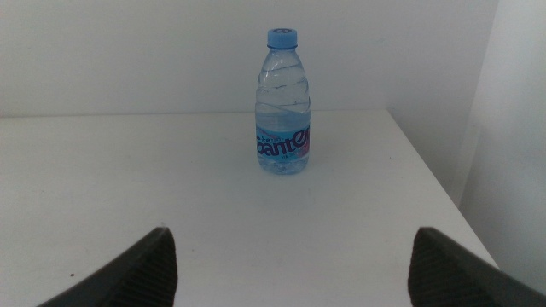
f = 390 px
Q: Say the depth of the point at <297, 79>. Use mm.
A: 415 millimeters
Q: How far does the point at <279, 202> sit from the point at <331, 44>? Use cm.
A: 28 centimeters
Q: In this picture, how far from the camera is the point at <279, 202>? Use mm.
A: 419 millimeters
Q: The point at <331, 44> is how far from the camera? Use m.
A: 0.58 meters
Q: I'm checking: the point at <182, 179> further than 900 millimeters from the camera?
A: No
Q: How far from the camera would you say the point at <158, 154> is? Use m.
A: 0.51 meters
